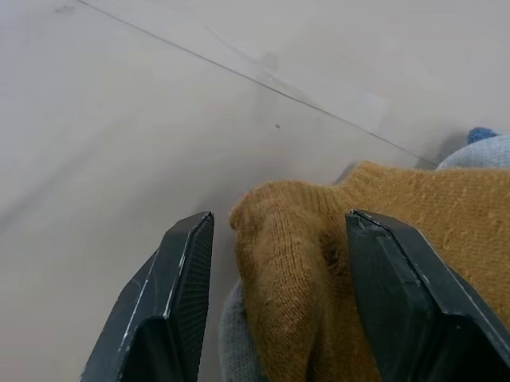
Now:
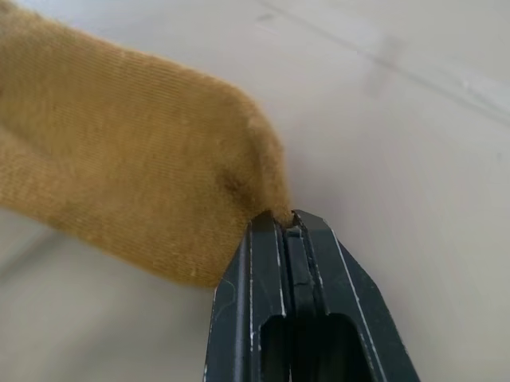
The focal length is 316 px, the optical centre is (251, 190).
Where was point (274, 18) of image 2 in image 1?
[82, 18]
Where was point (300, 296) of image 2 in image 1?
on the gripper
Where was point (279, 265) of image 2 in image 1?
on the gripper
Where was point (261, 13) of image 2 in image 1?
[69, 13]
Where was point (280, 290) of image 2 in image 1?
on the gripper
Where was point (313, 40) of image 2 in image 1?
[121, 38]
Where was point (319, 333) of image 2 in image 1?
on the gripper
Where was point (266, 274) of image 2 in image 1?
on the gripper
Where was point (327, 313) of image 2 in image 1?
on the gripper
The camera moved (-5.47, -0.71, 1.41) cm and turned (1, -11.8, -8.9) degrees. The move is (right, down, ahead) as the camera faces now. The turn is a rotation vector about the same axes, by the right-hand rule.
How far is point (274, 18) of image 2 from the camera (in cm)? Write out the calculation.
In image 1: (82, 18)
Lens distortion: small
Corrected for the turn = (82, 18) rotated by (-1, 11.8, 8.9) degrees = (184, 20)
Disparity in x = 184 - 274 = -90 px
Pixels from centre = 184 - 251 = -67 px
Depth = (focal length * move right - pixels from centre * move ahead) / disparity = (316 * (-5.47) - (-67) * 1.41) / (-90) = (-1728.52 - (-94.47)) / (-90) = -1634.05 / (-90) = 18.2 cm
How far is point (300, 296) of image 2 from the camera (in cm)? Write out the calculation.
In image 1: it moves with the camera, so can't triangulate
Depth: about 6.2 cm
